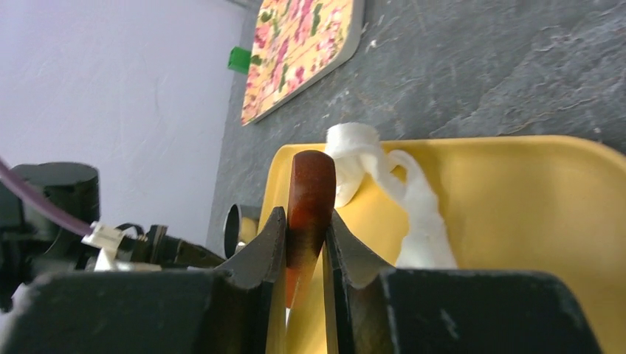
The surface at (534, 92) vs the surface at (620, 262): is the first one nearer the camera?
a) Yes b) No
b)
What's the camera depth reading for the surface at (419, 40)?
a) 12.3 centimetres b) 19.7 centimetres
b)
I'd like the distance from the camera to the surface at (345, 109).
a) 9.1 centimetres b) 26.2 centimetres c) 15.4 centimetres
b)
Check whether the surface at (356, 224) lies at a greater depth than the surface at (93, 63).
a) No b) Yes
a)
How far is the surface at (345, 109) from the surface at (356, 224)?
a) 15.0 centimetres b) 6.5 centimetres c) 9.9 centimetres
c)
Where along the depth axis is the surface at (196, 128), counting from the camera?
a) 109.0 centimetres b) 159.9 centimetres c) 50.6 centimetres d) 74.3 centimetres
d)
